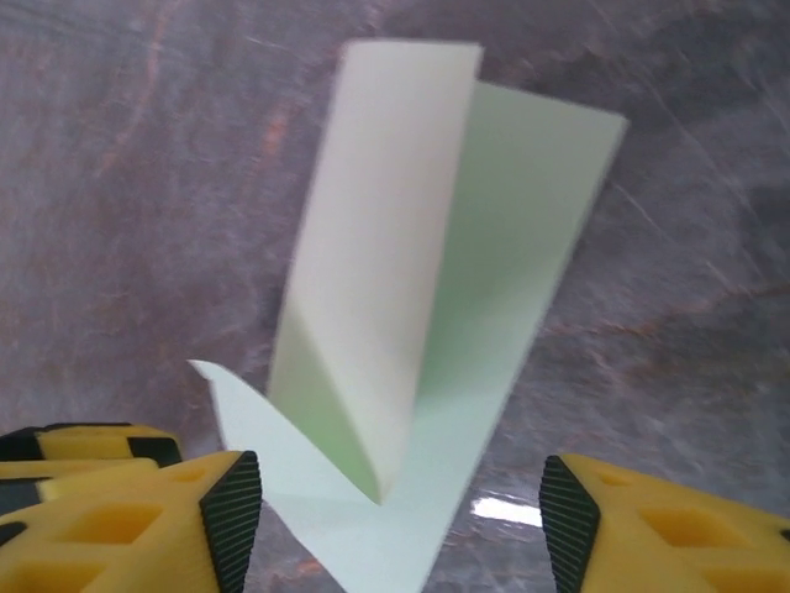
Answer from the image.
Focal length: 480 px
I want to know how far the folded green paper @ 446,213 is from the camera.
146 mm.

